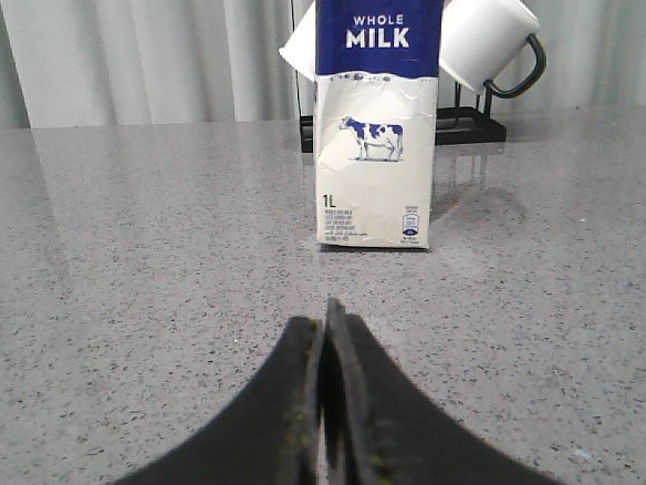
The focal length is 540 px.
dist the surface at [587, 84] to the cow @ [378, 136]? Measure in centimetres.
55.2
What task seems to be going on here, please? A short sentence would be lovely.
The gripper may be about to approach the milk carton, though it isn't holding anything yet.
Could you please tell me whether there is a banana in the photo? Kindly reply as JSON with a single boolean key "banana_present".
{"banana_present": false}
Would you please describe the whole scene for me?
A carton of whole milk with a blue top and a picture of a cow stands on a speckled grey surface. Behind it is a black rack holding white cups, in front of a pale, ridged background. The dark, blurry tips of a gripper are visible at the bottom of the view.
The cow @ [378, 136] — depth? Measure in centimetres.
32.3
